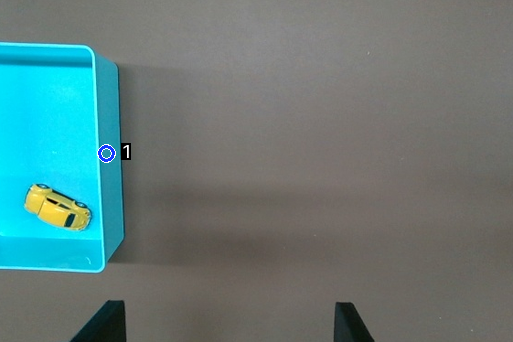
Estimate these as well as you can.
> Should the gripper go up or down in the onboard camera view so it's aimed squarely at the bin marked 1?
Up
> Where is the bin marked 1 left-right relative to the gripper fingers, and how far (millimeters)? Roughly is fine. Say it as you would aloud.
Two hundred five millimetres to the left
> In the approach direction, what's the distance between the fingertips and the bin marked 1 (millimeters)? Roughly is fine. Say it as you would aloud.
Three hundred fifty-six millimetres
